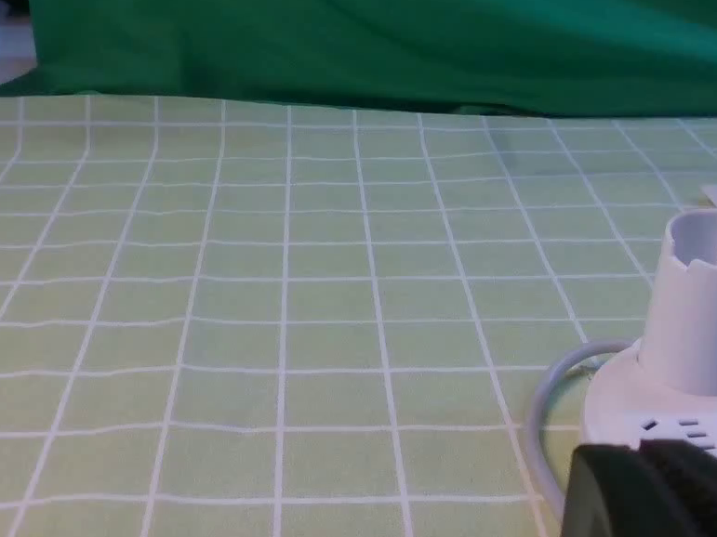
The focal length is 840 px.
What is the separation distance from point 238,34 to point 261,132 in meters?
0.081

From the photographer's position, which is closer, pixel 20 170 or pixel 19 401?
pixel 19 401

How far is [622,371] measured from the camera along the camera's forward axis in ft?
1.131

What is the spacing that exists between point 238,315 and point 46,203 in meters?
0.184

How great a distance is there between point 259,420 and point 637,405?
0.154 m

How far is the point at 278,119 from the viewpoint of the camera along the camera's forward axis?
637 mm

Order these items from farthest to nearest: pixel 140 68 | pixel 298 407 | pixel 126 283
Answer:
1. pixel 140 68
2. pixel 126 283
3. pixel 298 407

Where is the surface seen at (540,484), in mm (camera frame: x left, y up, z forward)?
(-71, -84, 328)

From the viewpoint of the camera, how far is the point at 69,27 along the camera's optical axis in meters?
0.640

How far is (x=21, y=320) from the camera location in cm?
42.4

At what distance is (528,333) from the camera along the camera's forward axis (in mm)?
415

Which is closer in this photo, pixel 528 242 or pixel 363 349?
pixel 363 349

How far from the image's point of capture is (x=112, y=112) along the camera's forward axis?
2.118 feet

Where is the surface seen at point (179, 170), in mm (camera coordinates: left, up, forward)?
(121, 67, 568)

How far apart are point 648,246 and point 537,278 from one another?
0.246 ft

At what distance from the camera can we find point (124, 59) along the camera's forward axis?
0.652 metres

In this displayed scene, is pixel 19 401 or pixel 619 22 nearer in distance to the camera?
pixel 19 401

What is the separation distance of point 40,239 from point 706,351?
36.5 centimetres

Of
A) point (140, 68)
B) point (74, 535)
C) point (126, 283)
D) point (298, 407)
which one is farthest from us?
point (140, 68)

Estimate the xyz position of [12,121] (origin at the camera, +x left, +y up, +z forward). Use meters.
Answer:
(0.263, 0.112, 0.632)

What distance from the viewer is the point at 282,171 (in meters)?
0.567

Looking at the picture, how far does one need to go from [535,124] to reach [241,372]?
33.9cm

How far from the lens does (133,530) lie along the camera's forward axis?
0.311 meters
